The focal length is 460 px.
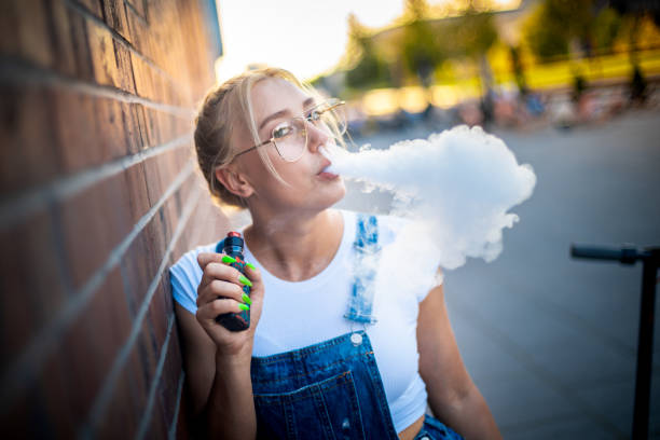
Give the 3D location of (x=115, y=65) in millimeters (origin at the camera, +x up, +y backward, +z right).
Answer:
(366, -1078, -507)

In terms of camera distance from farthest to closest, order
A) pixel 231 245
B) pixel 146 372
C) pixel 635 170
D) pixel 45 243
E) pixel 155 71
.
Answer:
pixel 635 170
pixel 155 71
pixel 231 245
pixel 146 372
pixel 45 243

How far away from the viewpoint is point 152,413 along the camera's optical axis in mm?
1002

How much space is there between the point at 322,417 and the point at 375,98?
42.9 metres

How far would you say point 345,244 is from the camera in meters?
1.87

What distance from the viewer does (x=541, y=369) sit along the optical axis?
3412 millimetres

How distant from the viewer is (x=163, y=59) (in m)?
2.03

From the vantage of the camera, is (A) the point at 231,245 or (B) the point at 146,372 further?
(A) the point at 231,245

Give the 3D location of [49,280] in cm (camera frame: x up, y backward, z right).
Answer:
(-8, -59, -36)

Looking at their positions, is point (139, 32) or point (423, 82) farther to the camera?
point (423, 82)

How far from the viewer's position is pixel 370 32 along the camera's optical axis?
4434 cm

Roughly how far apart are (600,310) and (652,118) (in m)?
14.1

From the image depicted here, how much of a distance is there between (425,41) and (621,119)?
1687 cm

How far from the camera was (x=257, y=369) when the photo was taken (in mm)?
1584

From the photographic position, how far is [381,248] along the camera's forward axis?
1854 millimetres

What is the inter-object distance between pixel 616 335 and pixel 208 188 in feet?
11.4

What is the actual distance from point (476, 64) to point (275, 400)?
88.2ft

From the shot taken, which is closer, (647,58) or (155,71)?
(155,71)

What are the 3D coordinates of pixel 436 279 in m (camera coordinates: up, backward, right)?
(-0.24, -1.79, 0.42)

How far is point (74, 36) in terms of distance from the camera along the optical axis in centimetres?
80

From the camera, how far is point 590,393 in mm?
3115

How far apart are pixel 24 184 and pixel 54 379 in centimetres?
25

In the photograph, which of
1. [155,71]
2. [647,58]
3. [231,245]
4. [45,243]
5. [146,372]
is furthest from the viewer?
[647,58]
